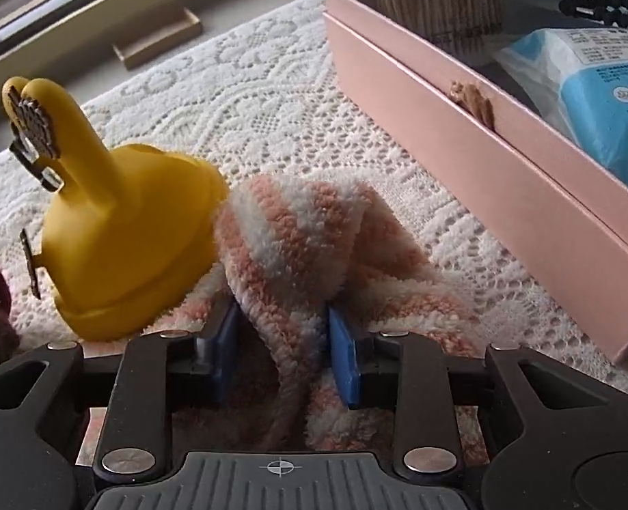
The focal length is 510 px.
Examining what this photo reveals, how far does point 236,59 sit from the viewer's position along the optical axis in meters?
0.32

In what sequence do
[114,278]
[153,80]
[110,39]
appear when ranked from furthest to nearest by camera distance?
[110,39], [153,80], [114,278]

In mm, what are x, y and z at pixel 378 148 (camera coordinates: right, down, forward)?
(31, -50, 239)

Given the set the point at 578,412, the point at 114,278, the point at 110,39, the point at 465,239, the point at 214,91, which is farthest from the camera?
the point at 110,39

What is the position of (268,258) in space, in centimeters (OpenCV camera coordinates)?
(-1.0, 0.1, 11.8)

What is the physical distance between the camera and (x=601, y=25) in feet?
0.69

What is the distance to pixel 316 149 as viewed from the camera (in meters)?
0.25

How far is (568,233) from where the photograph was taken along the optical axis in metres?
0.15

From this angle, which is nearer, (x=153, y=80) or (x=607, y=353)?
(x=607, y=353)

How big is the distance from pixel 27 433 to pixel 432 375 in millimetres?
66

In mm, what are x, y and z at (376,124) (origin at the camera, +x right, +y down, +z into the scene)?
(32, -65, 250)

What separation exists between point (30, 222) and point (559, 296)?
0.27 meters

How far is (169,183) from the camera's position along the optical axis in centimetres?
18.1

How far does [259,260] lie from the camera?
0.12 meters

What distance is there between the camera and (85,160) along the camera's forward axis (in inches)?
6.49

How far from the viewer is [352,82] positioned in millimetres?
248

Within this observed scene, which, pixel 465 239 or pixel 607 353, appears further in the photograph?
pixel 465 239

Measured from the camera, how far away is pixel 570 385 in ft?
0.26

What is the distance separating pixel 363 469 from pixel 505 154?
0.410 ft

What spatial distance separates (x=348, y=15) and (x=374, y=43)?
20 millimetres

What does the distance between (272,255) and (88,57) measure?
177.1 cm

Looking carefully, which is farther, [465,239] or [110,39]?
[110,39]

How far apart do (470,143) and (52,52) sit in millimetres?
1731
